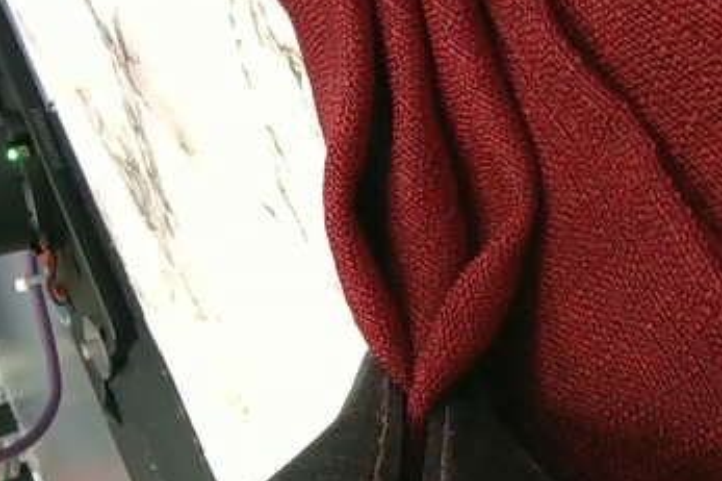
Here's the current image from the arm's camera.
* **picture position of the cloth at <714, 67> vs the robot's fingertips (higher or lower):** Higher.
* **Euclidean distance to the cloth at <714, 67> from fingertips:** 77 millimeters.
